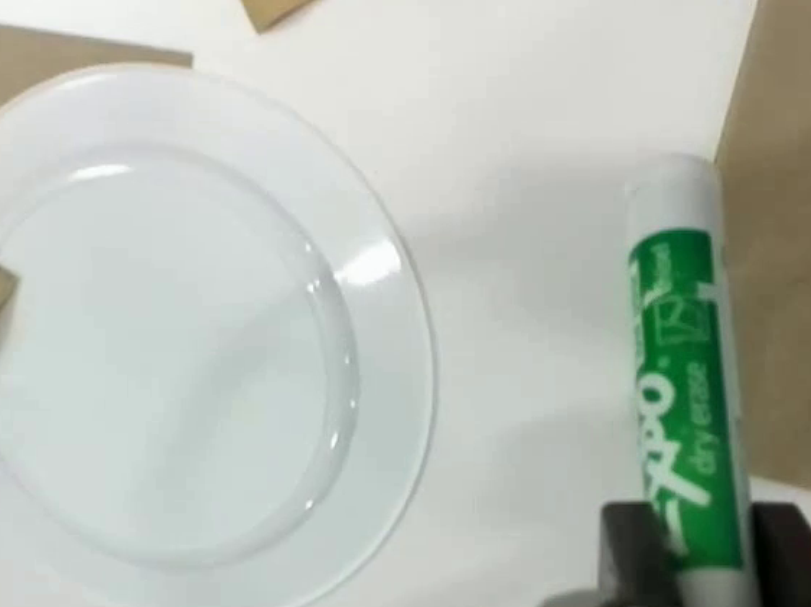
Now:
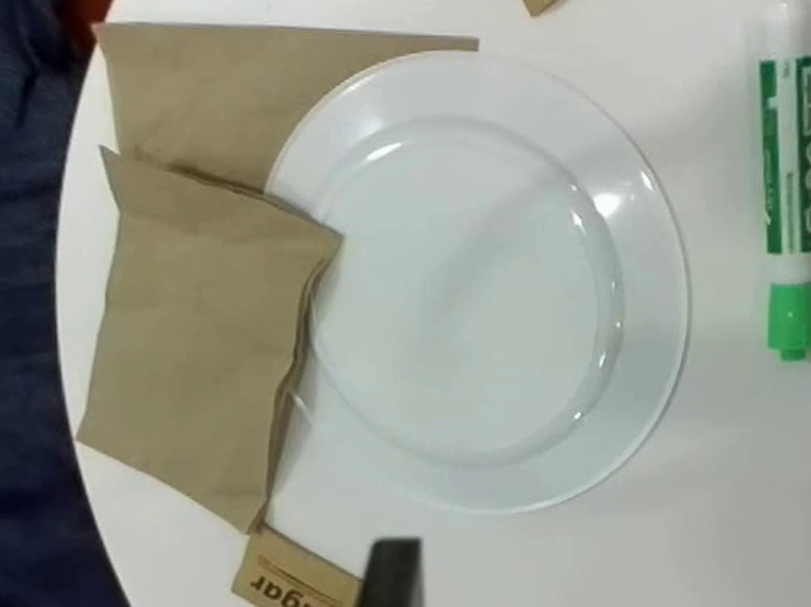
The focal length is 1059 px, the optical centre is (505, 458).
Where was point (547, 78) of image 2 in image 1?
[274, 108]
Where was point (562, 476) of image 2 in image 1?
[282, 582]
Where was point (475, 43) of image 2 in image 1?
[188, 59]
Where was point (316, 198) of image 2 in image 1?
out of view
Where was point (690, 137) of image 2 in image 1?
[439, 192]
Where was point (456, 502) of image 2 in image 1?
out of view
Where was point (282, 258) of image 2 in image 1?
out of view
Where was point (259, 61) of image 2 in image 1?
out of view
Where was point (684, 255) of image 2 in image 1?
[431, 329]
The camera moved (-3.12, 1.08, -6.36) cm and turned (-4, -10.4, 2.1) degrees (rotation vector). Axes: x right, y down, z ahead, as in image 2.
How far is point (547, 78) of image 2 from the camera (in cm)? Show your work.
In image 1: (274, 108)
Lens distortion: small
With the camera's turn undone = (274, 108) rotated by (4, 10.4, -2.1) degrees = (453, 39)
Parallax in x = 453 - 547 = -94 px
Pixels from centre = 453 - 505 = -52 px
Depth = (focal length · move right - pixels from centre · move ahead) / parallax = (1059 · (-3.12) - (-52) · (-6.36)) / (-94) = (-3304.08 - 330.72) / (-94) = -3634.8 / (-94) = 38.7 cm
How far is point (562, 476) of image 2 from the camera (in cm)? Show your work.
In image 1: (282, 582)
Lens distortion: small
With the camera's turn undone = (282, 582) rotated by (4, 10.4, -2.1) degrees = (481, 510)
Parallax in x = 481 - 562 = -81 px
Pixels from centre = 481 - 505 = -24 px
Depth = (focal length · move right - pixels from centre · move ahead) / parallax = (1059 · (-3.12) - (-24) · (-6.36)) / (-81) = (-3304.08 - 152.64) / (-81) = -3456.72 / (-81) = 42.7 cm
